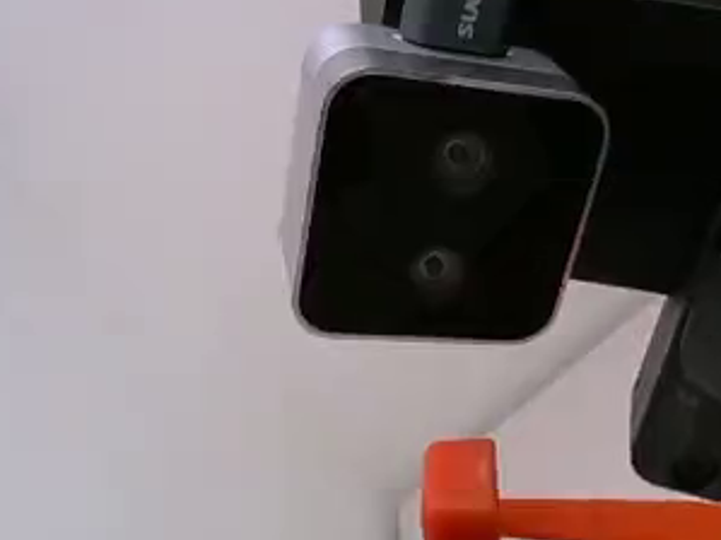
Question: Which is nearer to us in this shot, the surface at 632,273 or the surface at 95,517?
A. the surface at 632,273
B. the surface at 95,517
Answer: A

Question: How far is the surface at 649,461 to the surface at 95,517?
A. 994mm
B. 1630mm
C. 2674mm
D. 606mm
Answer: D

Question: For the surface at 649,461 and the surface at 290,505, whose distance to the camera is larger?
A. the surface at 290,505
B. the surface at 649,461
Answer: A

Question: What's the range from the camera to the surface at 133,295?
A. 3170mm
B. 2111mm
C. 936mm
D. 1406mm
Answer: C

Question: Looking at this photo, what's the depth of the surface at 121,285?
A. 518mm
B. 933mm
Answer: B

